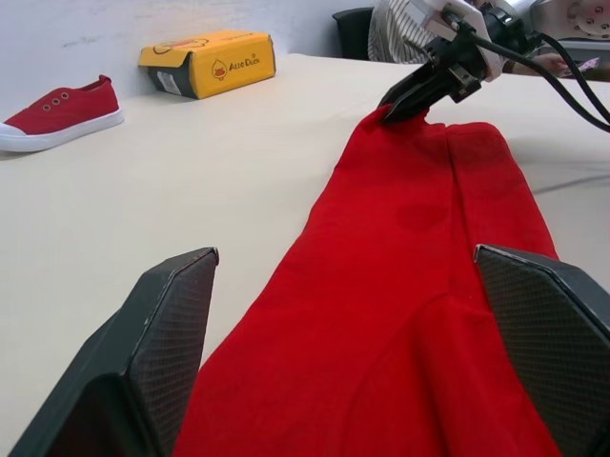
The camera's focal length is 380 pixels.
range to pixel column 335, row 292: 224 mm
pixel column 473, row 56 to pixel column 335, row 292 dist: 242 mm
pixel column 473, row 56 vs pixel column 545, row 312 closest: pixel column 545, row 312
